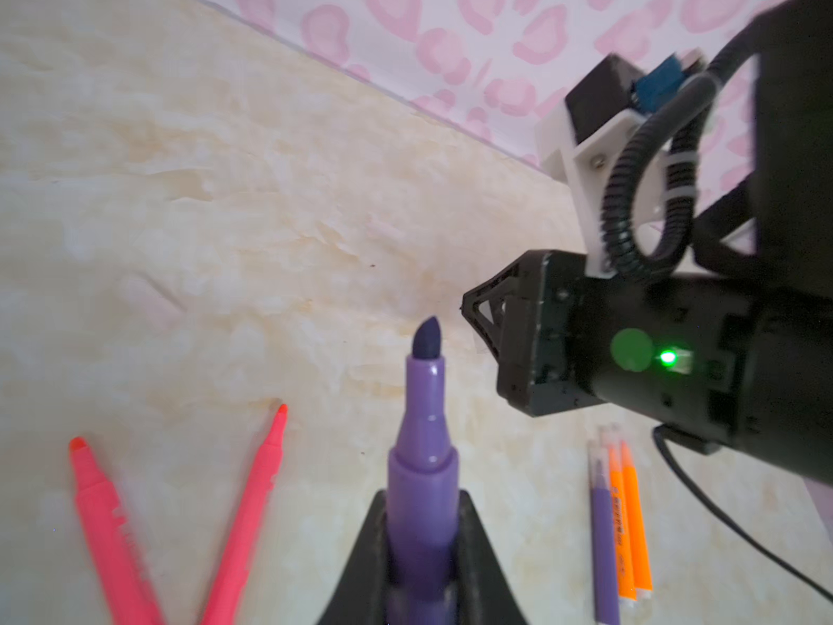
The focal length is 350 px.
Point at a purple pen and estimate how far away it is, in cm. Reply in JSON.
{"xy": [423, 498], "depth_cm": 6.6}
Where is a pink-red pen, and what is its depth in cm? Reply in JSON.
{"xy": [237, 557], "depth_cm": 18.6}
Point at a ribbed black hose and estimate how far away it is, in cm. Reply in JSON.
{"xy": [680, 118], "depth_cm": 12.0}
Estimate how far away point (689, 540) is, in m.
0.363
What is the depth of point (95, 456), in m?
0.186
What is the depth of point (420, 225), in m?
0.372
